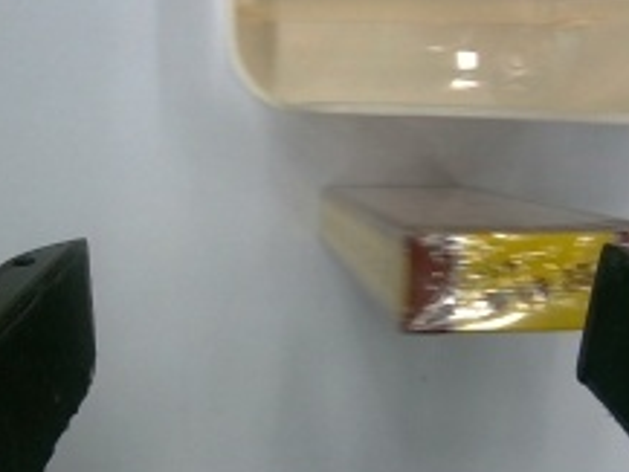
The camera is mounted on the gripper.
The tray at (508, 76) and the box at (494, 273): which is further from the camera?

the tray

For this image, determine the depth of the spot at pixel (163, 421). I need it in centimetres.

26.1 centimetres

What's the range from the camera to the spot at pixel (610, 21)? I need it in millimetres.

226 millimetres

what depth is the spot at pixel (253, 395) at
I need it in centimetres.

26.5 centimetres

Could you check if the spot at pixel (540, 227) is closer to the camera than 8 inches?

yes

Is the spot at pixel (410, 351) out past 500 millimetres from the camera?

no

